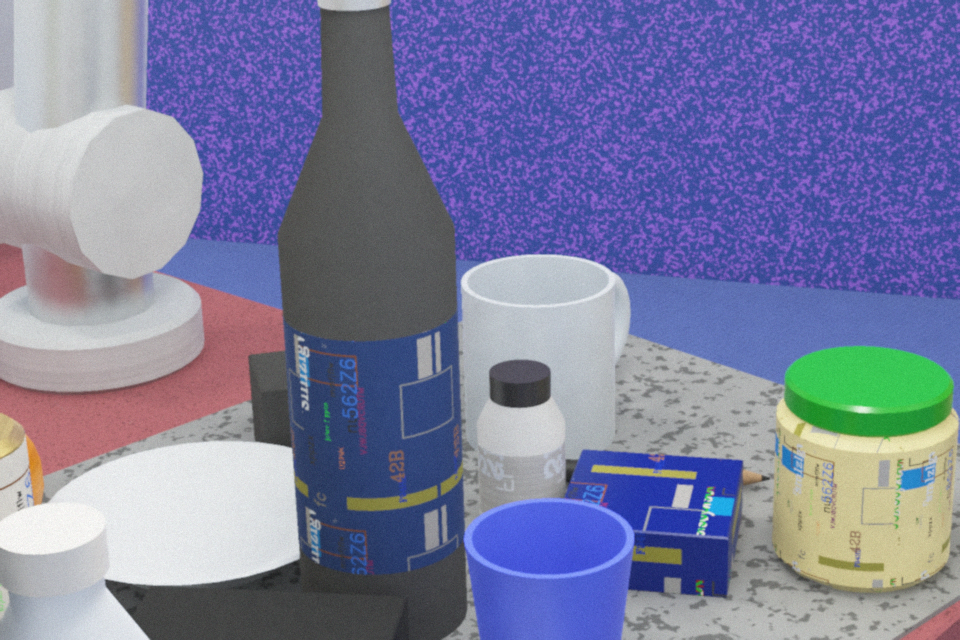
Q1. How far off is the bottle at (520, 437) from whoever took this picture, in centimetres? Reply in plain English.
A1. The bottle at (520, 437) sits about 89.0 cm away.

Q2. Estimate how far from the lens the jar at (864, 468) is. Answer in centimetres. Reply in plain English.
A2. Looks like 83.7 cm.

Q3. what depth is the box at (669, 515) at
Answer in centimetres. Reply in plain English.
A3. I'd estimate 87.5 cm.

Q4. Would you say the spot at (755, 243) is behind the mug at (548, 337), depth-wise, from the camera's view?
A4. yes

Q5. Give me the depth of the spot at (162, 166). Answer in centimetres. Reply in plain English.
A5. It's about 111.0 cm away.

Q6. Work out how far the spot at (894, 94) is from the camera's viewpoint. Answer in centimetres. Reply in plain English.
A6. 310.1 cm, roughly.

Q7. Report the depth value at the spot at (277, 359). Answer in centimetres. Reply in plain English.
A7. Close to 101.4 cm.

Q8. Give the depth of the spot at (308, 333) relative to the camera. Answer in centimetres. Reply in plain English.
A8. 78.1 cm or so.

